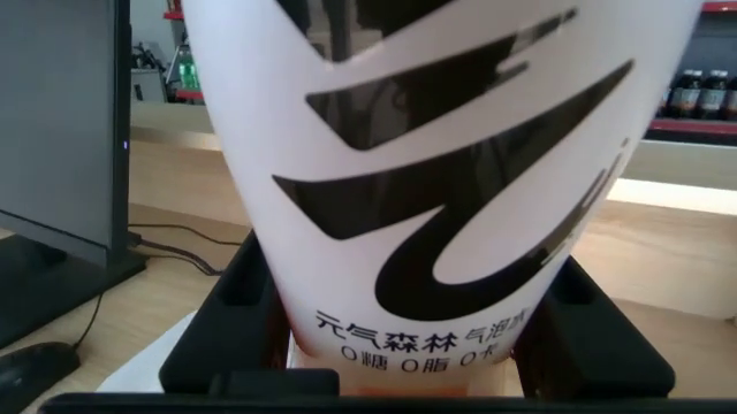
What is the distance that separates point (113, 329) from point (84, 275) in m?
0.10

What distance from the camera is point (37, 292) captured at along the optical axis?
39.3cm

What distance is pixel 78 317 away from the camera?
1.227 ft

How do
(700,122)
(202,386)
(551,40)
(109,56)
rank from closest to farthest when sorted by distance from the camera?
(551,40) → (202,386) → (109,56) → (700,122)

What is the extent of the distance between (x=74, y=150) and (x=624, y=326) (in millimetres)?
377

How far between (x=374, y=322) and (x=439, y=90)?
0.140ft

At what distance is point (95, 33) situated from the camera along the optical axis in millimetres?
281

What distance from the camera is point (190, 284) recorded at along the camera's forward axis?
0.42 metres

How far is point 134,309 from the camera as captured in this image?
1.266ft

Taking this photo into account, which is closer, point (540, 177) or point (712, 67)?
point (540, 177)

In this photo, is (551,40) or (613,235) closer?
(551,40)

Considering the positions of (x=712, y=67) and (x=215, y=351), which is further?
(x=712, y=67)

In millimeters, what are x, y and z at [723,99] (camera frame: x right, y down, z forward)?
(1306, -396, 1355)

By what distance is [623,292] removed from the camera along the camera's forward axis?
36.0 cm

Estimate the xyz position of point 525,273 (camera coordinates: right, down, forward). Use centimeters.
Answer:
(2.6, 1.1, 6.2)

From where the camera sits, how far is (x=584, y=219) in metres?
0.06

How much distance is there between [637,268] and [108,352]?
0.49 m

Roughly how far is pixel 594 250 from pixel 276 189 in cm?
37.7

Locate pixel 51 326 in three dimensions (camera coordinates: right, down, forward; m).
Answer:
(-0.307, 0.116, 0.364)

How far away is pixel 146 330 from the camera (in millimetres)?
362

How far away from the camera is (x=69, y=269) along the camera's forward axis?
427 millimetres

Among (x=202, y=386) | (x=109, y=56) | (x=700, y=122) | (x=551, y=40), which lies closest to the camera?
(x=551, y=40)

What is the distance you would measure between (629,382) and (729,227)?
0.34 meters
